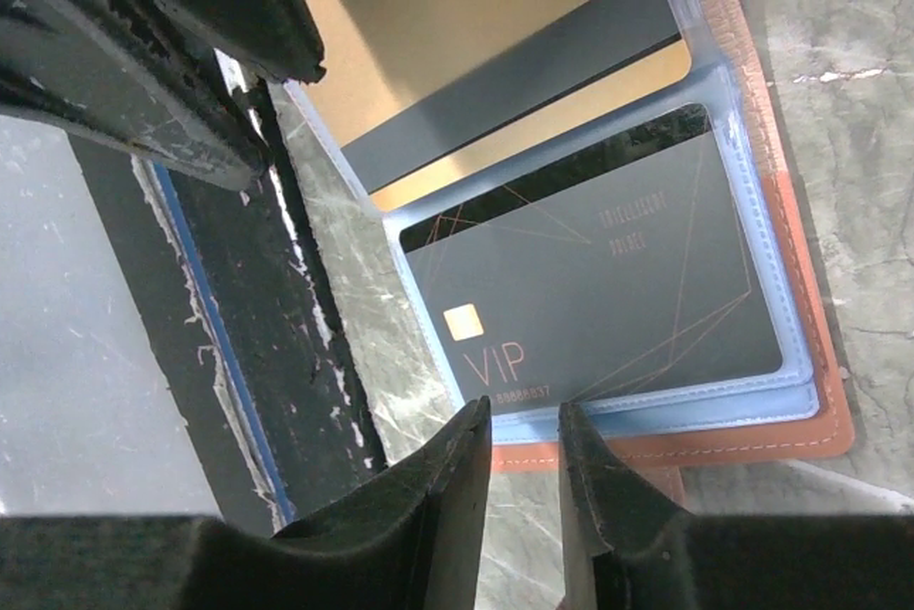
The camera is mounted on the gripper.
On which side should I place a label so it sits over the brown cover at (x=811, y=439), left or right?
right
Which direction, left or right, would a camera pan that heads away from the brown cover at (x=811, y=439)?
left
